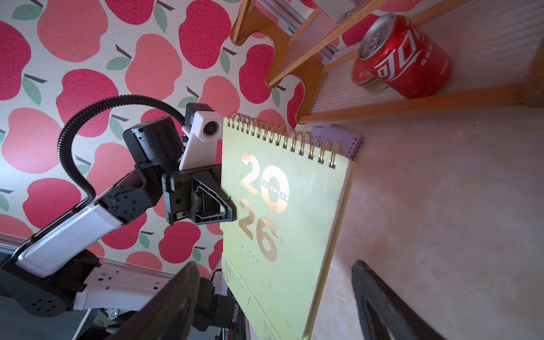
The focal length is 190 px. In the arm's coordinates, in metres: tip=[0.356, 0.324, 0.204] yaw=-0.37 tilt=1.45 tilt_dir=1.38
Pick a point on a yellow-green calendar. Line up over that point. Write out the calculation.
Yellow-green calendar: at (288, 189)
Going straight down, the gripper lands at: (462, 336)
Error right in the picture: about 0.005 m (measured in the arm's xy plane; from this camera angle, the point appears left of the landing spot)
Error up in the picture: about 0.056 m
Picture right, in the arm's axes = (cos(yaw), sin(yaw)) = (cos(-0.37), sin(-0.37)) = (0.932, -0.362)
Picture up, in the arm's axes = (-sin(yaw), cos(yaw)) = (0.362, 0.932)
Move = error right * picture right + error up * picture up = 0.005 * (0.932, -0.362) + 0.056 * (0.362, 0.932) = (0.025, 0.050) m
New position = tip + move = (0.356, 0.324) + (0.025, 0.050) = (0.381, 0.374) m
Distance to move = sqrt(0.025^2 + 0.050^2) = 0.056 m
Already lined up (within 0.02 m)? 0.056 >= 0.02, so no
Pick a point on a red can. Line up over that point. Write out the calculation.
Red can: at (399, 53)
Going straight down, the gripper lands at: (462, 336)
Error right in the picture: about 0.128 m (measured in the arm's xy plane; from this camera angle, the point appears left of the landing spot)
Error up in the picture: about 0.217 m
Picture right, in the arm's axes = (cos(yaw), sin(yaw)) = (cos(-0.37), sin(-0.37)) = (0.932, -0.362)
Picture up, in the arm's axes = (-sin(yaw), cos(yaw)) = (0.362, 0.932)
Move = error right * picture right + error up * picture up = 0.128 * (0.932, -0.362) + 0.217 * (0.362, 0.932) = (0.198, 0.156) m
New position = tip + move = (0.356, 0.324) + (0.198, 0.156) = (0.554, 0.480) m
Distance to move = sqrt(0.198^2 + 0.156^2) = 0.252 m
Already lined up (within 0.02 m)? 0.252 >= 0.02, so no
